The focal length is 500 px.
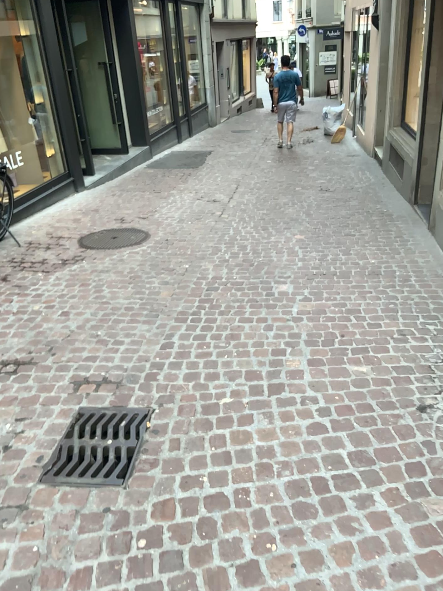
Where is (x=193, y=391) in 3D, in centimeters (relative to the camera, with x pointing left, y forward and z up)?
(15, 267, -51)

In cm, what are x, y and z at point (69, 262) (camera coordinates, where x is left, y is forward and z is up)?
(140, 460, 30)

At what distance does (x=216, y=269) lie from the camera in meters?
4.29

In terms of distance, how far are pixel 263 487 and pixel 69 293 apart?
2.50m

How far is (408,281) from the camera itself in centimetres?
378

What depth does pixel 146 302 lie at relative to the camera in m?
3.74

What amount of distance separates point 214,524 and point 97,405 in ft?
3.33

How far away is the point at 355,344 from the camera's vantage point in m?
2.96

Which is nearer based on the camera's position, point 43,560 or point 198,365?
point 43,560

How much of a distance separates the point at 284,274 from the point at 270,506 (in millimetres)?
2392

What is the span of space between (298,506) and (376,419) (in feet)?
2.07

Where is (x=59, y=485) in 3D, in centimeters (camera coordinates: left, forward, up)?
(68, 211, -80)

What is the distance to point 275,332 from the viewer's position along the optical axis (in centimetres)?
318

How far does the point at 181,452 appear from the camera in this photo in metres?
2.25

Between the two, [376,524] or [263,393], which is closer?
[376,524]

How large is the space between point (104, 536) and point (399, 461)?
1193 millimetres

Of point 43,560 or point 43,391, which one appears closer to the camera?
point 43,560

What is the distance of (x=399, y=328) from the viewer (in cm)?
310

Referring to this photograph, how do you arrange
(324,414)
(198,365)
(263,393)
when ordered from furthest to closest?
(198,365) > (263,393) > (324,414)

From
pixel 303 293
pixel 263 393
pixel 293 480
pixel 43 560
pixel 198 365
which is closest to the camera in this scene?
pixel 43 560

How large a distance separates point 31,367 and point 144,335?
2.32ft

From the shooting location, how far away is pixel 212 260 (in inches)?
177

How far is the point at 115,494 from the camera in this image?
2.05 m
